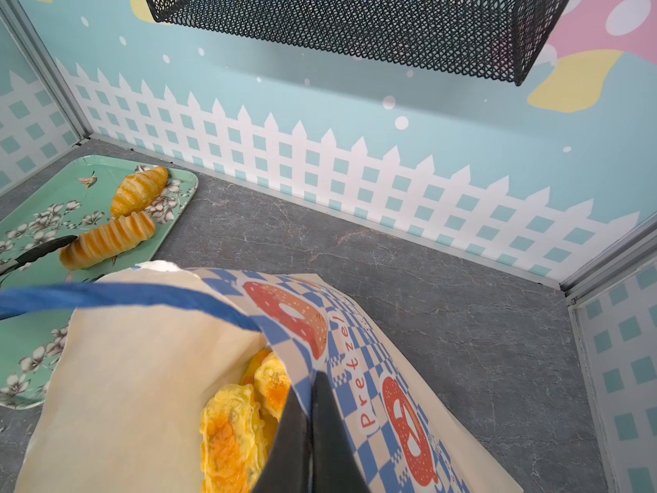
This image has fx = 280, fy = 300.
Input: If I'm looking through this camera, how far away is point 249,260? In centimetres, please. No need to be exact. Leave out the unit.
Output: 50
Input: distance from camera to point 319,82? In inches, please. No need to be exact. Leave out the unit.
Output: 17
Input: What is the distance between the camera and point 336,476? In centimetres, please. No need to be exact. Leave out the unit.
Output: 6
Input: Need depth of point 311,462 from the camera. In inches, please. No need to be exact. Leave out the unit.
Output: 3
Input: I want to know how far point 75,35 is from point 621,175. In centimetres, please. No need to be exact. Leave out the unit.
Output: 99
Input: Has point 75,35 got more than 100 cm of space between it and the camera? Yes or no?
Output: No
